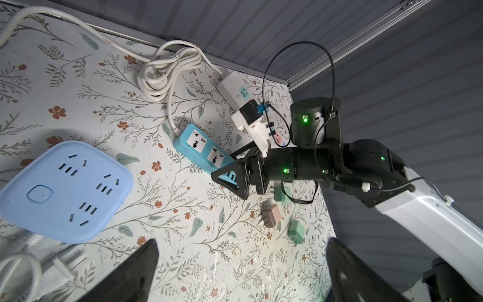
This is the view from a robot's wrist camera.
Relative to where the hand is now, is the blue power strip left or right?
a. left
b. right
a

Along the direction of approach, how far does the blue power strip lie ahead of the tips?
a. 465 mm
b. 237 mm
b

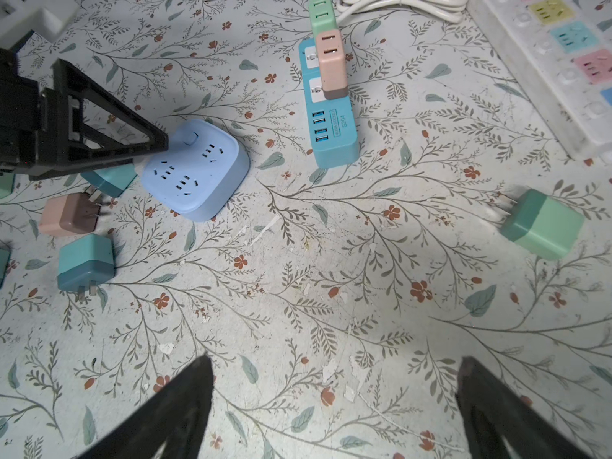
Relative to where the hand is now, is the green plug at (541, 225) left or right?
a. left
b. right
b

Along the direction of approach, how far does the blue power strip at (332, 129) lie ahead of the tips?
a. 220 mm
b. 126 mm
a

